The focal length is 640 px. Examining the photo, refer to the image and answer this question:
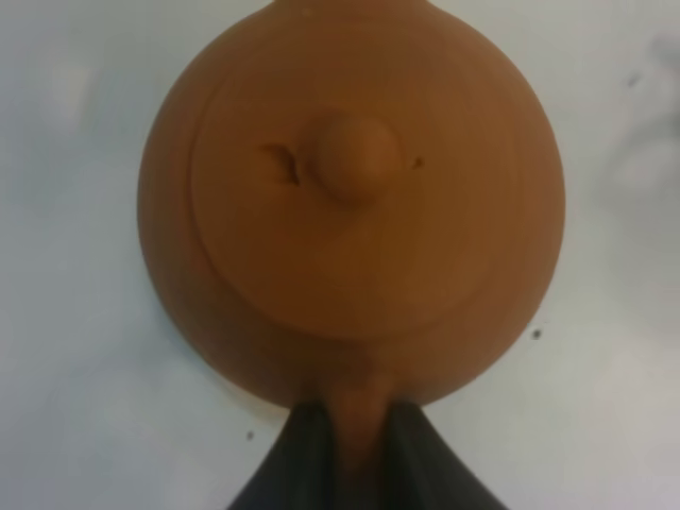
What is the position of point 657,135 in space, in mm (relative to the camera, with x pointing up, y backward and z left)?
(40, -222, -108)

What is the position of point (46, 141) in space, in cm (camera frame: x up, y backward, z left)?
(3.9, -22.9, 10.2)

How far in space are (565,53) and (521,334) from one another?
0.318 feet

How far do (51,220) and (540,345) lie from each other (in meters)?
0.182

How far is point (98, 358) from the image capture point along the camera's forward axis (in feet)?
0.790

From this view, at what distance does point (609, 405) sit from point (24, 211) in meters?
0.224

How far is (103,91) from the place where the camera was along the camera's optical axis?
0.735 ft

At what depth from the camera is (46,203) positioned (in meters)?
0.234

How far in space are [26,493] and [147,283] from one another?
95 millimetres

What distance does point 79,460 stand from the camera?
0.246 meters

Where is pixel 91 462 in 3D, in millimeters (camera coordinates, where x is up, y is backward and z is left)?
(-79, -246, 93)

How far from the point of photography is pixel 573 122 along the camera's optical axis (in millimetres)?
221

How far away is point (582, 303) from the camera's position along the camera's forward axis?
233 mm

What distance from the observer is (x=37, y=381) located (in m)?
0.243

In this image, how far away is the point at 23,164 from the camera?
231 millimetres

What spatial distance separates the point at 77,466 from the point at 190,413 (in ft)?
0.159

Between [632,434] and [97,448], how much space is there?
0.199 metres

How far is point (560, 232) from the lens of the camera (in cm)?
22.7
